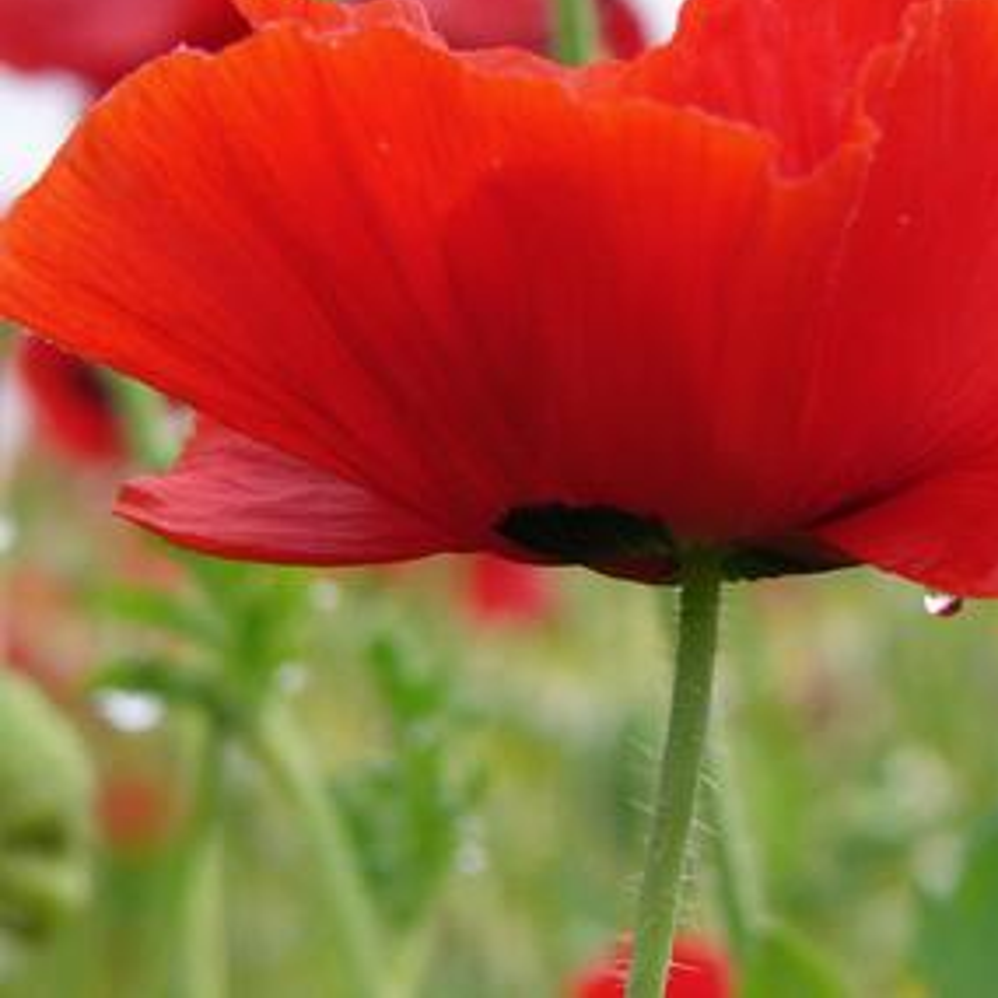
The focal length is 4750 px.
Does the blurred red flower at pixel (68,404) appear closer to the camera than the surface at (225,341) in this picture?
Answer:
no
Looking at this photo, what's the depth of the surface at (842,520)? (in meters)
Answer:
Depth: 0.286 meters.
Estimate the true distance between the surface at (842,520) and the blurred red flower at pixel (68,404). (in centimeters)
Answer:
Around 33.1 centimeters, point to point.
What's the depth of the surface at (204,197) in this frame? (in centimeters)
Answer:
Roughly 27.7 centimeters from the viewpoint.
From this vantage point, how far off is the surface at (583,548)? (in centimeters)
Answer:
The surface at (583,548) sits about 28.9 centimeters away.
